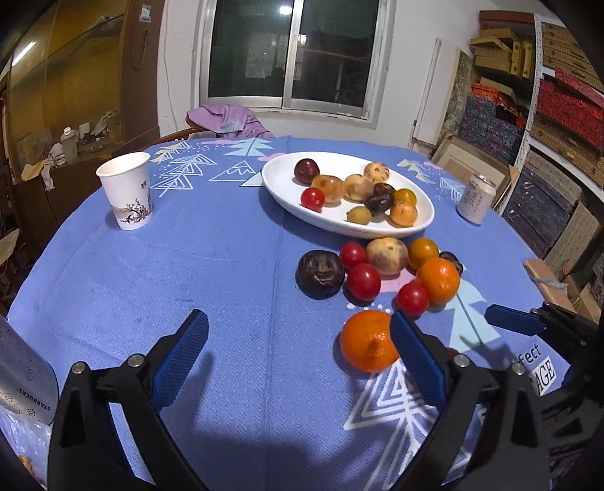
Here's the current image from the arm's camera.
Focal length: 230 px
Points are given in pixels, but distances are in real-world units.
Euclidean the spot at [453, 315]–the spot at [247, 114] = 113 cm
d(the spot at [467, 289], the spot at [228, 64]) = 163 cm
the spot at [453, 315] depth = 19 cm
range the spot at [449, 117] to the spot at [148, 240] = 186 cm
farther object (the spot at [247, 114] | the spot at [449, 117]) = the spot at [449, 117]
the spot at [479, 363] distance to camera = 15 cm
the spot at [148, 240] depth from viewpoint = 23 cm
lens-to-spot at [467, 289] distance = 22 cm
